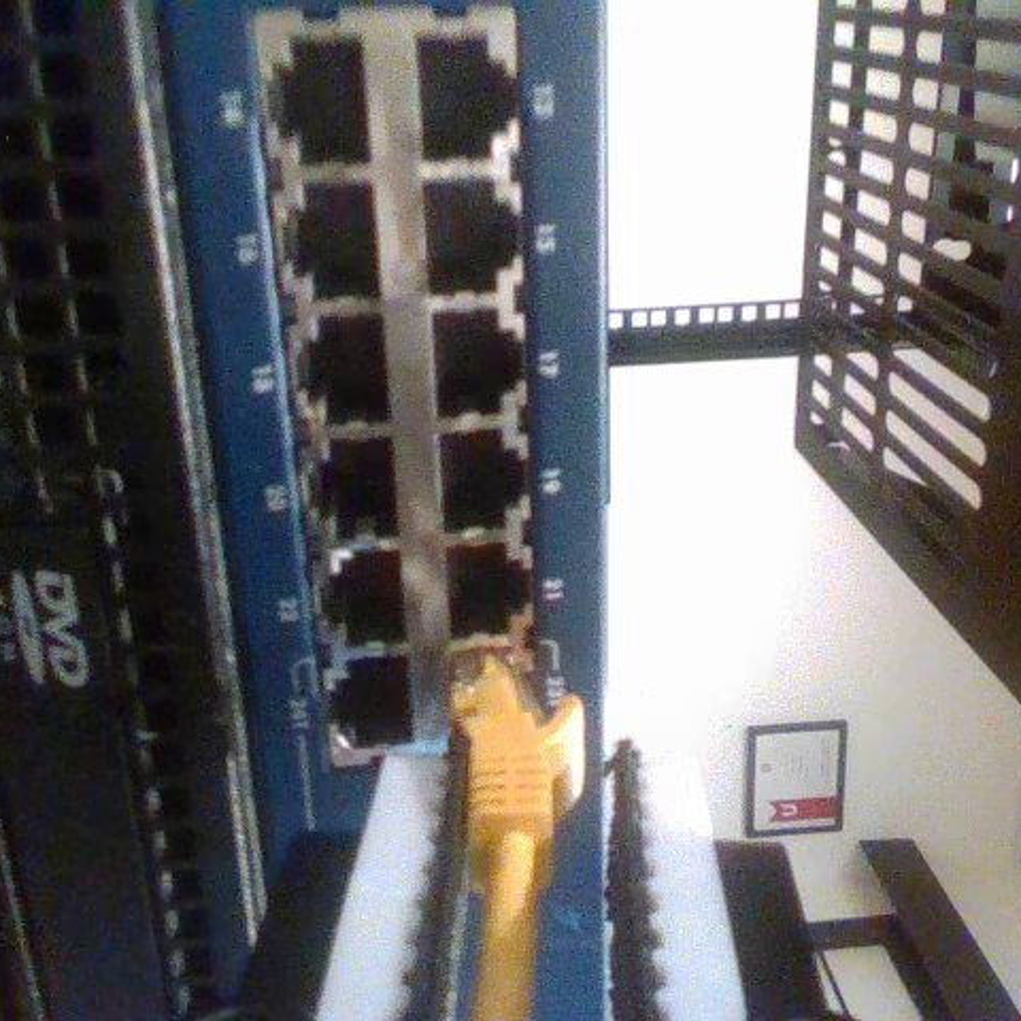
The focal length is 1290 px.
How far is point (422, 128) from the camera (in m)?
0.134
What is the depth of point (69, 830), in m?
0.147
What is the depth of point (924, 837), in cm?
419.8
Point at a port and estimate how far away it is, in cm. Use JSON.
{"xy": [479, 356], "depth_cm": 14.5}
